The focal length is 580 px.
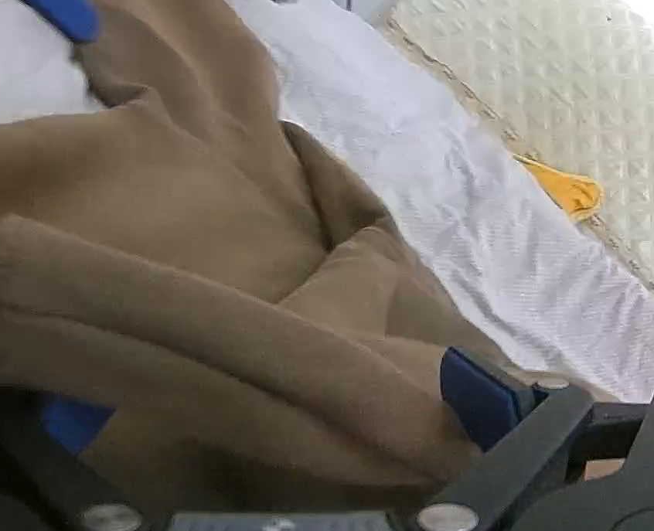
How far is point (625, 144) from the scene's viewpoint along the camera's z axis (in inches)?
37.30

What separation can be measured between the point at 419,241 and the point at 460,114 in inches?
12.58

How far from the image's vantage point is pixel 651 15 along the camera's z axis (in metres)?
0.95

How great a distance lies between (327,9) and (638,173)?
644mm

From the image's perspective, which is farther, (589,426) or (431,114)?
(431,114)

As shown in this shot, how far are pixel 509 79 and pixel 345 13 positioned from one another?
347 millimetres

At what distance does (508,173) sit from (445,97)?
19.3 cm

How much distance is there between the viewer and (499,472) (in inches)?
2.83

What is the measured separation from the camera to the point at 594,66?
96.0 cm

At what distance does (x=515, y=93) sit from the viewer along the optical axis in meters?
1.04

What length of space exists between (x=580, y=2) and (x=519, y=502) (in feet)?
3.76

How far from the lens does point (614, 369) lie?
2.149 feet

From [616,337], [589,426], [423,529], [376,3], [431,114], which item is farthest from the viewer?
[376,3]

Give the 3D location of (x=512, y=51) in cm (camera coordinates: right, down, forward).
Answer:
(37.1, -41.3, 103.3)

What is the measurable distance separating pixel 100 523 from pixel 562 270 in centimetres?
73.1

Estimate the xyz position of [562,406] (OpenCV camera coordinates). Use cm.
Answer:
(4.0, 2.4, 9.0)

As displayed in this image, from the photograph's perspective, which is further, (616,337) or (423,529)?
(616,337)

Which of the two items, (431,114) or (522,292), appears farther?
(431,114)

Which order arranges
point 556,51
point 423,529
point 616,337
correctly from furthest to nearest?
point 556,51 > point 616,337 > point 423,529

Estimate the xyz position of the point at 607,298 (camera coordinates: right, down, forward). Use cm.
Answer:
(36.8, 4.8, 68.9)

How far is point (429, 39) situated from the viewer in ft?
3.64

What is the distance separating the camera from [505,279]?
0.69m

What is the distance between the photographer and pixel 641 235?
94.4 cm
